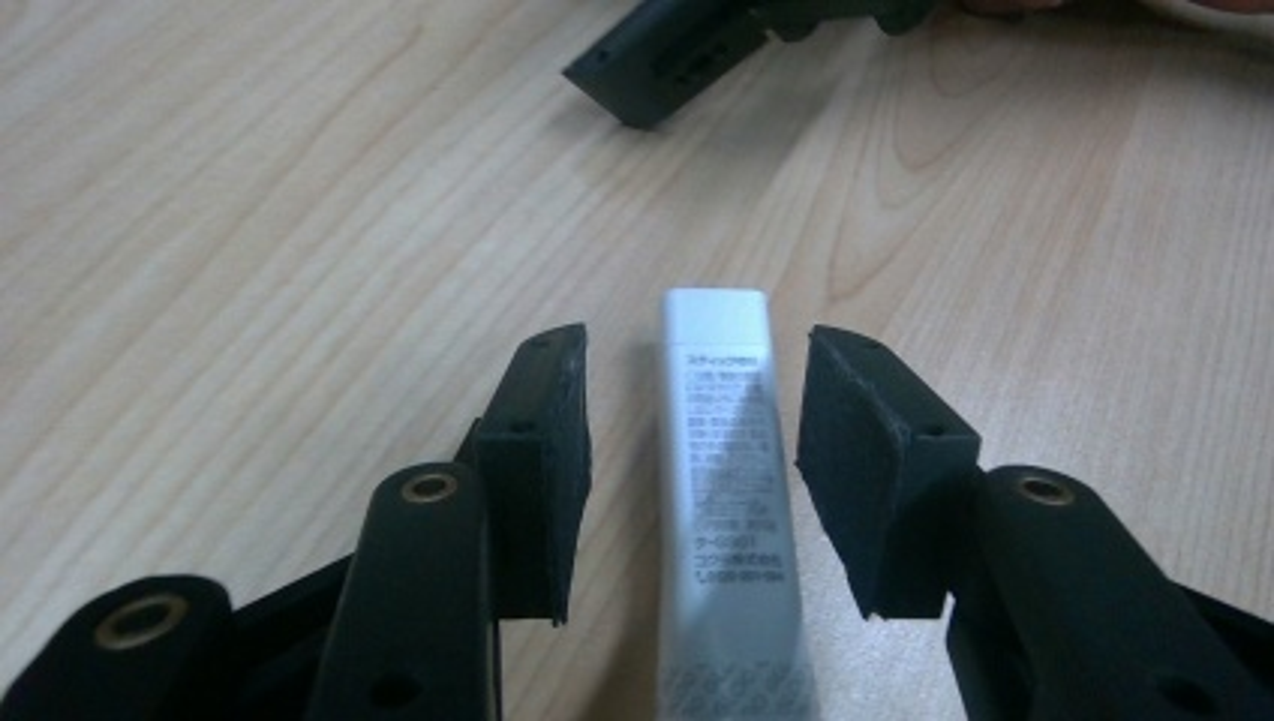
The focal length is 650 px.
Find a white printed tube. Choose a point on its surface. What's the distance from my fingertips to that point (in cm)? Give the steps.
Where the fingertips would meet: pixel (692, 404), depth: about 11.4 cm
White printed tube: pixel (728, 497), depth: about 8.9 cm
Ahead = object depth - fingertip depth = 8.9 - 11.4 = -2.5 cm
Right of the fingertips: about 0.3 cm
Down from the fingertips: about 1.1 cm
Distance = sqrt(ahead^2 + right^2 + down^2) = sqrt((-2.5)^2 + 0.3^2 + 1.1^2) = 2.7 cm
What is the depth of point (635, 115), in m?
0.15
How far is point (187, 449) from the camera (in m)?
0.12
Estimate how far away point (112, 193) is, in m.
0.15
